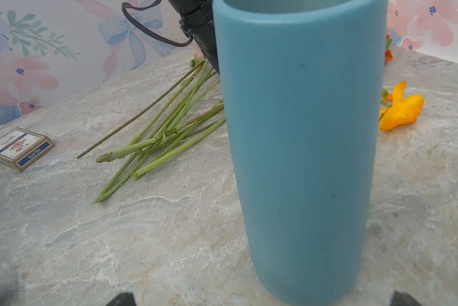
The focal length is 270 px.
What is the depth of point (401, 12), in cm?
52.5
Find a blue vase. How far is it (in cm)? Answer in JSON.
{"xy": [300, 17], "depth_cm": 8.7}
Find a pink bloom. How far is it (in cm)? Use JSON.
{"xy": [23, 71], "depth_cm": 54.4}
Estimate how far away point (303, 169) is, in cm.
12.4
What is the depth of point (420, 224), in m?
0.265
